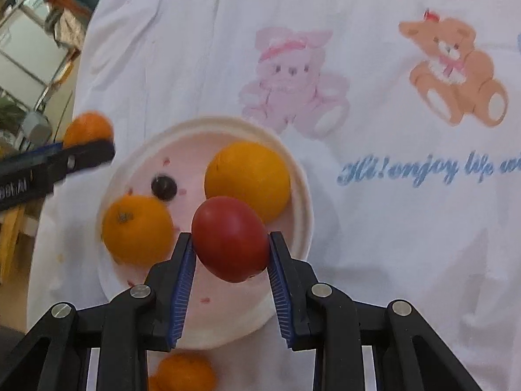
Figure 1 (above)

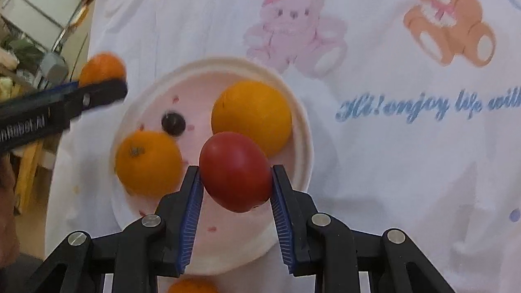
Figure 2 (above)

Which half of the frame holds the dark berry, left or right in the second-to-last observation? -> Left
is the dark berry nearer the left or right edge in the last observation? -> Left
